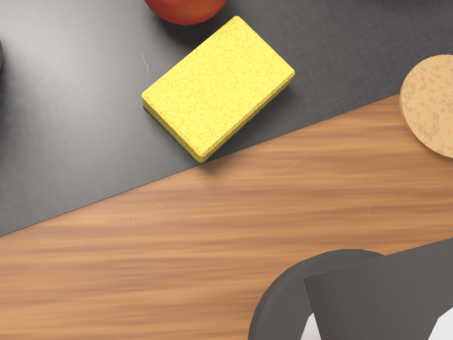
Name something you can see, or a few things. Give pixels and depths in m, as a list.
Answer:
- sponge (217,89): 0.374 m

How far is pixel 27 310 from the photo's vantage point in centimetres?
34.8

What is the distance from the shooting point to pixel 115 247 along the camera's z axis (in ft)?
1.20

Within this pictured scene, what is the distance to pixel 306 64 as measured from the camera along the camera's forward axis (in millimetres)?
414

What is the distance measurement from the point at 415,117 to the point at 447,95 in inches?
1.33

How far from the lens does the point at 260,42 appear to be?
0.39 m

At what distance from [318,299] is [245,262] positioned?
0.15 metres

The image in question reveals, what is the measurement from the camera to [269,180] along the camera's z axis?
38.9 centimetres

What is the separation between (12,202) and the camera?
363 millimetres

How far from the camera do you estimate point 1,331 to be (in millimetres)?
343

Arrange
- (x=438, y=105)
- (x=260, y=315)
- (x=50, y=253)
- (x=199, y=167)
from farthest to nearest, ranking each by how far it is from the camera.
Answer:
(x=438, y=105), (x=199, y=167), (x=50, y=253), (x=260, y=315)

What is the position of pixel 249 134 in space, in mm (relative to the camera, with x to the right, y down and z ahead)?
(17, -26, 394)

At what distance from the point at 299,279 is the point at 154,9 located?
8.23 inches

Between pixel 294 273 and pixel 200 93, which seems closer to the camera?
pixel 294 273

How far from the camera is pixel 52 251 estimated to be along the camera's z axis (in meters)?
0.36

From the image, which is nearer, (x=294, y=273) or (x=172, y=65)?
(x=294, y=273)

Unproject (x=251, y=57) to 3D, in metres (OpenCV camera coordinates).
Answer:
(0.018, -0.080, 0.383)

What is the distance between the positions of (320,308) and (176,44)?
25.2 cm
